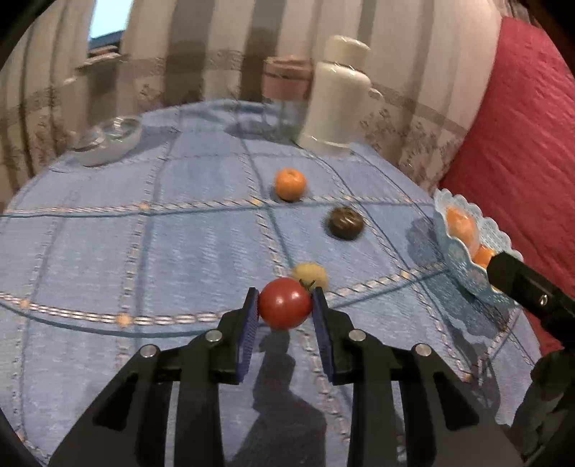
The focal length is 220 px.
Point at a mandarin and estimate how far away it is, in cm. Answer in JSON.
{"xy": [290, 184], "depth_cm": 24.7}
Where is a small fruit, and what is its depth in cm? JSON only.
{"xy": [310, 275], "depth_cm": 15.9}
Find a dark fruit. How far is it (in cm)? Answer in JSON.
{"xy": [345, 223], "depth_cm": 22.1}
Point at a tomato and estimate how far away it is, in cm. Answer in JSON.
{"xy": [284, 304], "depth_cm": 11.1}
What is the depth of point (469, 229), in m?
0.226
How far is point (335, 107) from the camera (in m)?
0.346
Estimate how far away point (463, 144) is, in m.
0.804
